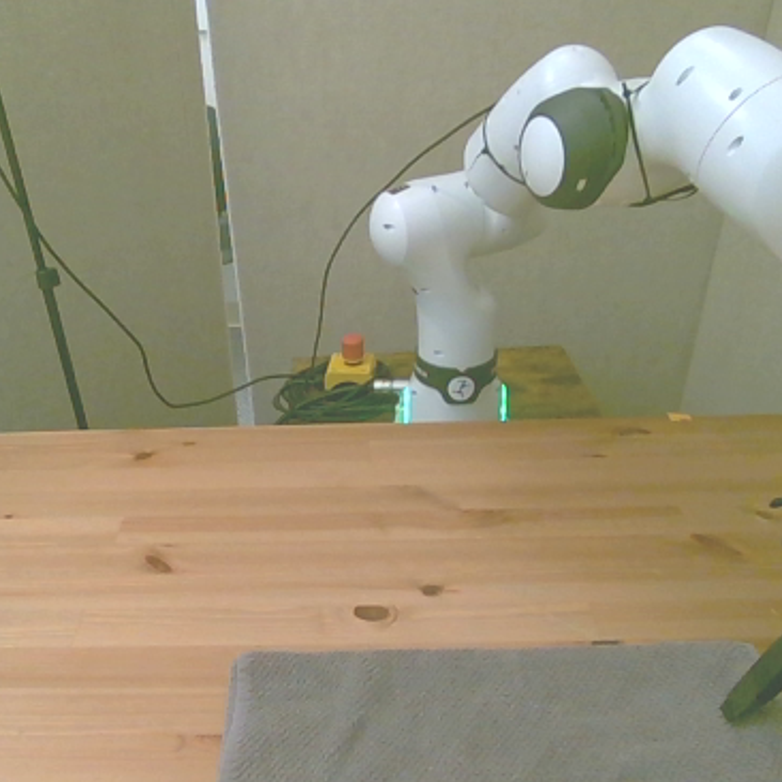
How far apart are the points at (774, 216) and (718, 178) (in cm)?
5.4
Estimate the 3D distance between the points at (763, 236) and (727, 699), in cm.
36.3
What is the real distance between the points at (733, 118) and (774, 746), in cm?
46.1
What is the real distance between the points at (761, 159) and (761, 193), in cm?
2.4
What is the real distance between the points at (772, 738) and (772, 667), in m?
0.064
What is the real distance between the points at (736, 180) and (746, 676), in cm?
37.2
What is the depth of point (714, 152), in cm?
64.9
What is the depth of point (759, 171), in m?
0.620
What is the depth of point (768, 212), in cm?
63.2
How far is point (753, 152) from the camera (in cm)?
62.0
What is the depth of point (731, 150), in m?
0.634
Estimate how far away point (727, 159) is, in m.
0.639
